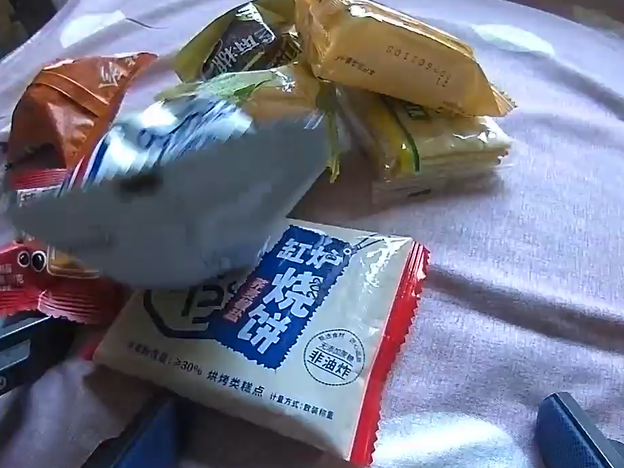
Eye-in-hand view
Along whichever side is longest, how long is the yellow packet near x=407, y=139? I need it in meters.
0.06 m
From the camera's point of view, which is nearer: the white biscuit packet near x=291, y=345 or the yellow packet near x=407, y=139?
The white biscuit packet
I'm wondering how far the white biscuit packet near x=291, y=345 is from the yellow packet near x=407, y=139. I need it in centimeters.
9 cm
